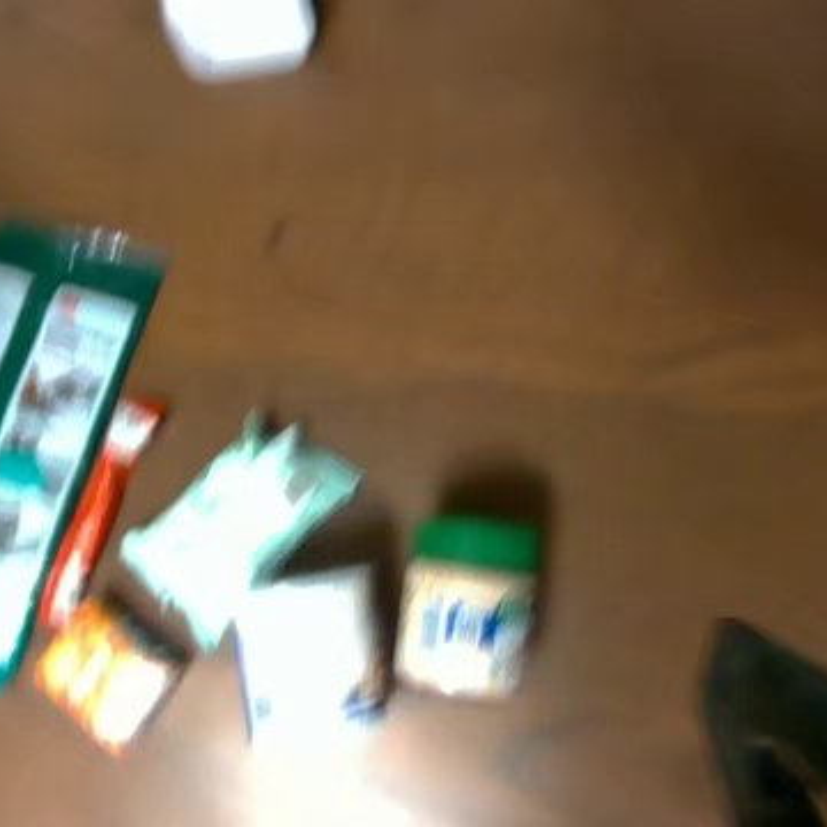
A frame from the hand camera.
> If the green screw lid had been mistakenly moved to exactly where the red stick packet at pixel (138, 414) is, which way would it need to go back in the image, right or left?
Right
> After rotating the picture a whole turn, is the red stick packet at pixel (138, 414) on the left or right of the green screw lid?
Left
